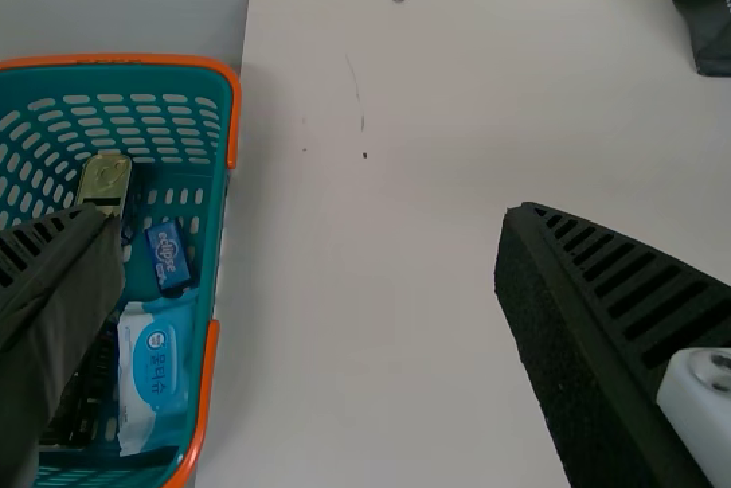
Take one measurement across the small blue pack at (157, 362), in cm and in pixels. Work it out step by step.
Real size ≈ 13.7 cm
Endpoints: (157, 300), (157, 446)
Apparent size = 446 - 300 = 146 px
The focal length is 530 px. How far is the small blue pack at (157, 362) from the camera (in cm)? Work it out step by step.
Depth = focal length · real size / apparent size = 530 · 13.7 / 146 = 49.7 cm
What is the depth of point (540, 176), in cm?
48.8
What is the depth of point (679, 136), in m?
0.509
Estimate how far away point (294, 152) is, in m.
0.500
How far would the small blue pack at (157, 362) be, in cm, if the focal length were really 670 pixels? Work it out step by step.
Depth = focal length · real size / apparent size = 670 · 13.7 / 146 = 62.9 cm
